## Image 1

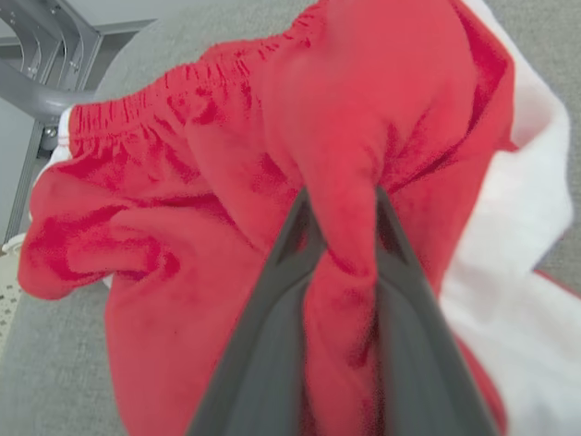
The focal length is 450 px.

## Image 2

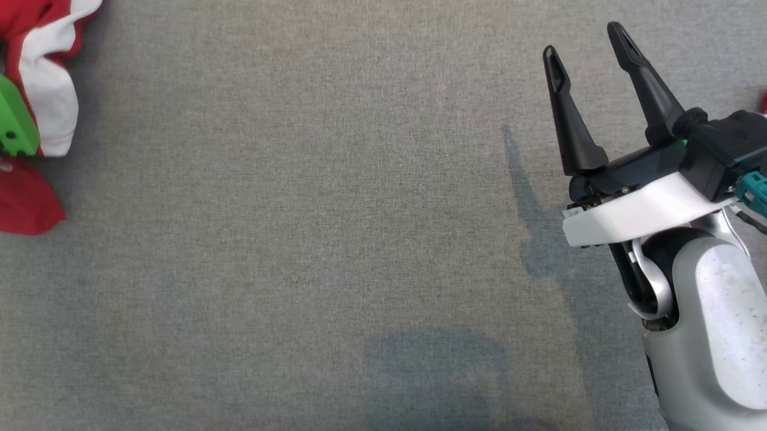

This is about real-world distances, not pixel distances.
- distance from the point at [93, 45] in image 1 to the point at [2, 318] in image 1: 40.7 cm
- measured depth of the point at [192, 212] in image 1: 17.4 cm
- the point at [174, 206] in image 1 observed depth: 18.5 cm
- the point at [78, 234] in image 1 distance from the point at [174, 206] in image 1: 4.1 cm
